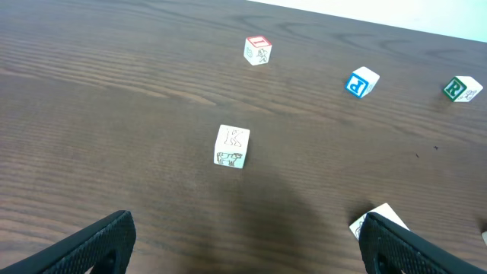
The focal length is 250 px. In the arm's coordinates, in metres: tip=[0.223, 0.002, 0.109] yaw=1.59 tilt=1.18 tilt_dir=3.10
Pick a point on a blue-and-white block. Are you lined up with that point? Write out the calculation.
Blue-and-white block: at (361, 82)
Spot straight below the gripper: below the image
Error right in the image ≈ 0.178 m
Error up in the image ≈ 0.251 m
Image right, in the arm's axes = (cos(yaw), sin(yaw)) = (cos(1.59), sin(1.59)) = (-0.019, 1.000)
Image up, in the arm's axes = (-sin(yaw), cos(yaw)) = (-1.000, -0.019)
Move = error right × image right + error up × image up = 0.178 × (-0.019, 1.000) + 0.251 × (-1.000, -0.019) = (-0.254, 0.173) m
Target = tip + move = (0.223, 0.002) + (-0.254, 0.173) = (-0.031, 0.175) m
Length of the move = √((-0.254)² + 0.173²) = 0.307 m
Lined up (within 0.02 m)? 0.307 ≥ 0.02, so no
